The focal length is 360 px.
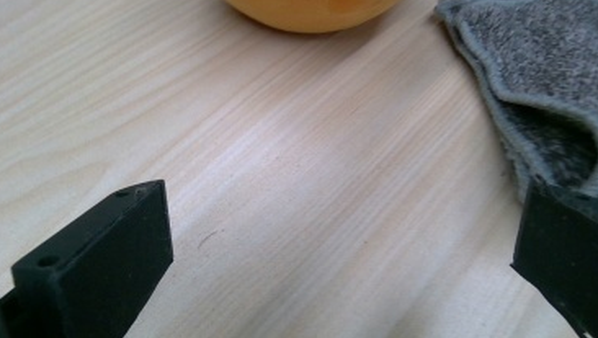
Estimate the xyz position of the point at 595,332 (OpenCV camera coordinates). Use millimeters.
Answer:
(58, 32, 66)

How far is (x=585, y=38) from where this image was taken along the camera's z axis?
16.8cm

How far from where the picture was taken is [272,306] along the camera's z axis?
12.9 cm

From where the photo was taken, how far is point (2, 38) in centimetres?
20.0

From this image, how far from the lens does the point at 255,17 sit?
0.613 ft

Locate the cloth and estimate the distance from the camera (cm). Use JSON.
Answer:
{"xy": [569, 77], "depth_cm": 15.8}

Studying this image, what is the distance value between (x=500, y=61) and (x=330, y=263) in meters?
0.132

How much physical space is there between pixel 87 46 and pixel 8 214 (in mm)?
100

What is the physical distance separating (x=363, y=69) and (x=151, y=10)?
0.430 feet

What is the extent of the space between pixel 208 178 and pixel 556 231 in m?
0.125

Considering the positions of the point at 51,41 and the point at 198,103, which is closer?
the point at 198,103

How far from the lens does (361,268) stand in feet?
0.444

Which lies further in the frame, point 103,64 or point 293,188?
point 103,64

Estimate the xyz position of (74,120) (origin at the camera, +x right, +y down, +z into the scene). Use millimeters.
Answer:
(-107, -23, 172)

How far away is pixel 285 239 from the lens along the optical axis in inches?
5.57

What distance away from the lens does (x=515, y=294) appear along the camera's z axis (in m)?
0.130

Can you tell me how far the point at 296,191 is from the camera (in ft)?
0.500

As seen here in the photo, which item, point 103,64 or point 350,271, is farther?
point 103,64
